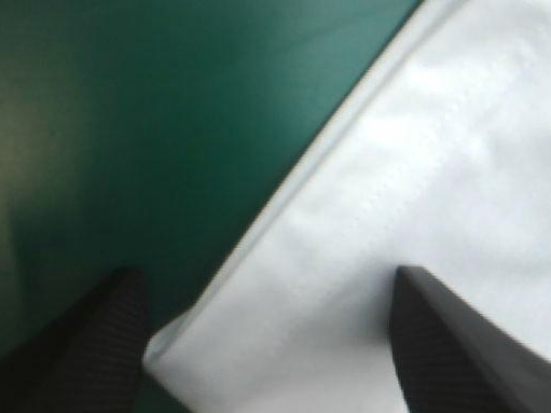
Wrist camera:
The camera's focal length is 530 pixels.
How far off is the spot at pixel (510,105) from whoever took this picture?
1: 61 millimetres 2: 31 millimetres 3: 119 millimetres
3: 119 millimetres

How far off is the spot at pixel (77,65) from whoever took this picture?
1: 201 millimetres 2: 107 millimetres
2: 107 millimetres

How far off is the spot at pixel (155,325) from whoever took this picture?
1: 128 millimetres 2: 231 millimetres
1: 128 millimetres

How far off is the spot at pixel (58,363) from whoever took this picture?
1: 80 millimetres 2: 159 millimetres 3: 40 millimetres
1: 80 millimetres

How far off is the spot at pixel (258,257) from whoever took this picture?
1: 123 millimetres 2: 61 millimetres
1: 123 millimetres

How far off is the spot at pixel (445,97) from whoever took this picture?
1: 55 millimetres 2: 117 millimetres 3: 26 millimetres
2: 117 millimetres

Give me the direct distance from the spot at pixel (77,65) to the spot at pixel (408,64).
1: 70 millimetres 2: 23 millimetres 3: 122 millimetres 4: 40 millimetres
1: 70 millimetres

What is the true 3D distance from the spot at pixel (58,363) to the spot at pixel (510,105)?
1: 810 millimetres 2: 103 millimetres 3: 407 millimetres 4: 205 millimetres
2: 103 millimetres

